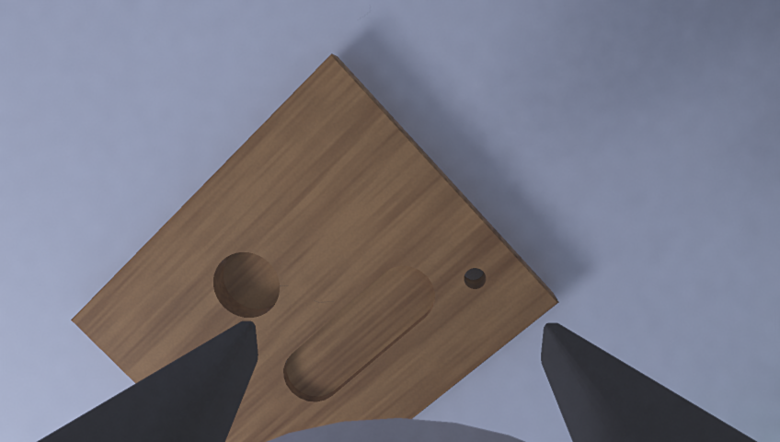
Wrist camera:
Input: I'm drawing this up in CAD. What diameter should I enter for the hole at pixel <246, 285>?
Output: Roughly 0.023m.
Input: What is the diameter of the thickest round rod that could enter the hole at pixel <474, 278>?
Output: Roughly 0.007m.
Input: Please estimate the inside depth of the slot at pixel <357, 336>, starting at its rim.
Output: Roughly 0.004m.
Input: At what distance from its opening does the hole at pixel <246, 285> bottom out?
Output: Roughly 0.009m.
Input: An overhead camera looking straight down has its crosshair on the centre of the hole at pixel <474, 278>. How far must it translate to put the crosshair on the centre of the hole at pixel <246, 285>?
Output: Roughly 0.074m.
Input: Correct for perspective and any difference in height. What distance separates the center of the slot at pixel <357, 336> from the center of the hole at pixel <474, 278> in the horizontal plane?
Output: Roughly 0.043m.
